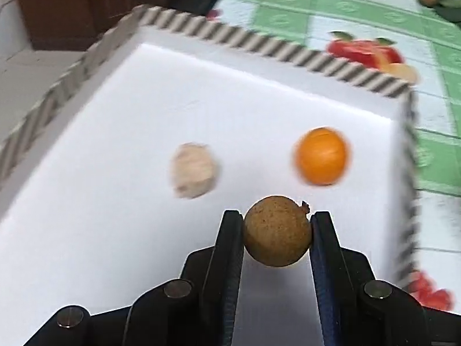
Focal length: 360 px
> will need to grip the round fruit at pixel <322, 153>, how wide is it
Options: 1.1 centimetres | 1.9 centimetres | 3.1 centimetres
3.1 centimetres
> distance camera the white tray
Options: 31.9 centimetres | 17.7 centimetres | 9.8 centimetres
17.7 centimetres
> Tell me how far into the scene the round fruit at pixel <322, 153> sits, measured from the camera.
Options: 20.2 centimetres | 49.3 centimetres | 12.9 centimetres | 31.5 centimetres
20.2 centimetres
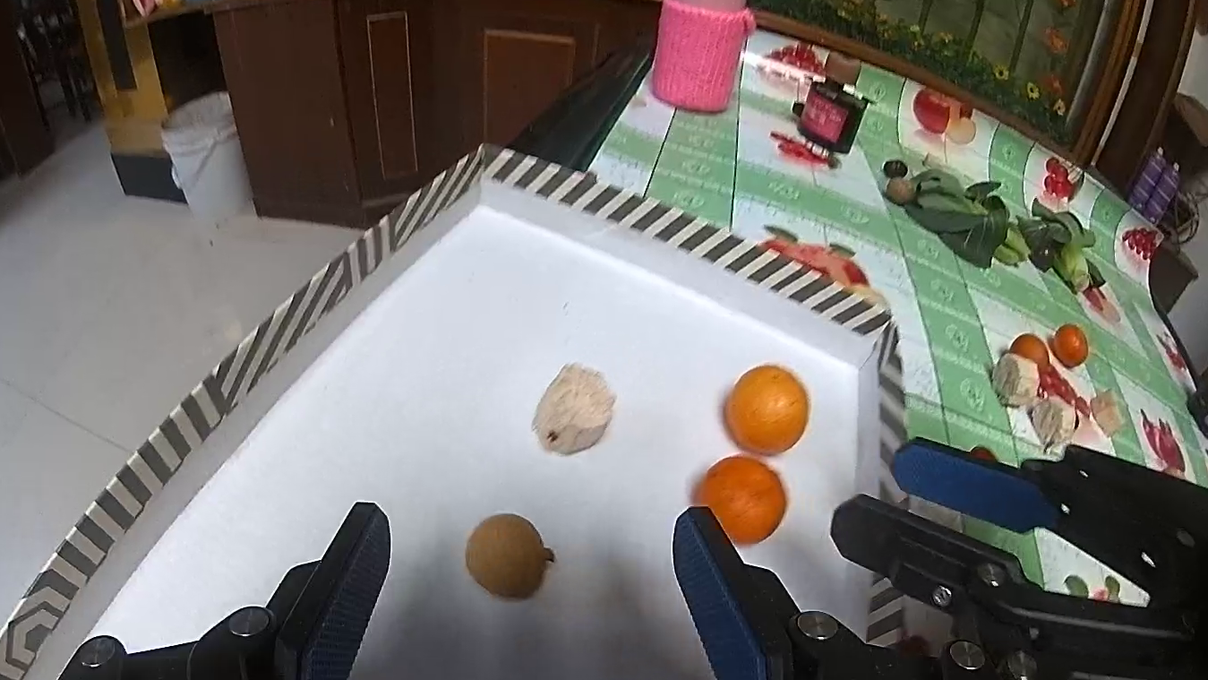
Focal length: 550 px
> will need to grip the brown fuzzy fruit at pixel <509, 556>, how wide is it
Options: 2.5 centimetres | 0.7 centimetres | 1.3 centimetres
2.5 centimetres
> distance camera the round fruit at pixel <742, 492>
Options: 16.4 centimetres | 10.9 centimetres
16.4 centimetres
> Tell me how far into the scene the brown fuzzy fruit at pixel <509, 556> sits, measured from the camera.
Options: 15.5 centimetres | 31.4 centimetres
15.5 centimetres
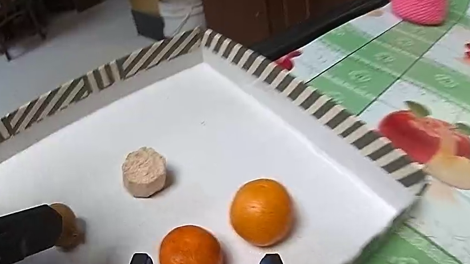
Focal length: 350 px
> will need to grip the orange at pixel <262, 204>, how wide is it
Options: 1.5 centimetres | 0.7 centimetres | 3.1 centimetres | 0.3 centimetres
3.1 centimetres
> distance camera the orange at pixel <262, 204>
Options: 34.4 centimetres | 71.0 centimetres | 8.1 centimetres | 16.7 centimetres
16.7 centimetres
